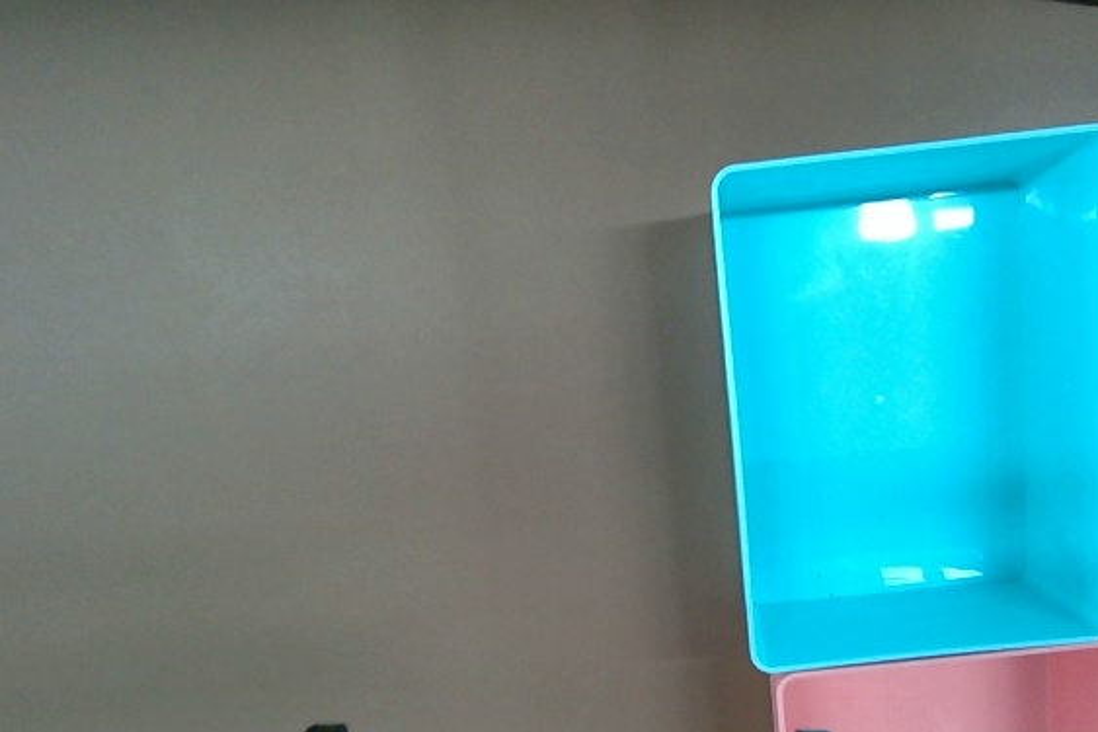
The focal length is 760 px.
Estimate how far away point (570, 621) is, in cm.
60.0
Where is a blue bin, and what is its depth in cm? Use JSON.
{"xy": [921, 297], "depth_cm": 55.5}
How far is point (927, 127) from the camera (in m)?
0.536
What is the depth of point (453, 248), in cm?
55.5
